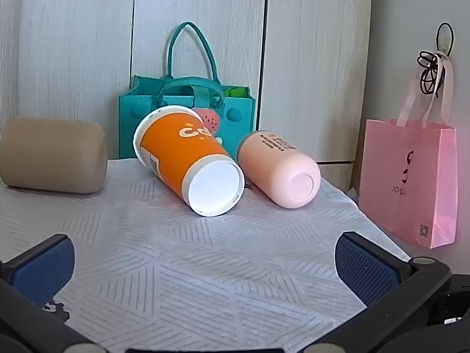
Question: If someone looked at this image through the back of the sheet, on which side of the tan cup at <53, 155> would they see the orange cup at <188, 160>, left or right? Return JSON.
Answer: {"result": "left"}

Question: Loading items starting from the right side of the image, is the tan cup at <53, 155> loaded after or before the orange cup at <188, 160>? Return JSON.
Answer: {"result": "after"}

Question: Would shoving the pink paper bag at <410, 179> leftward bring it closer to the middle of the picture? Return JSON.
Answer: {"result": "yes"}

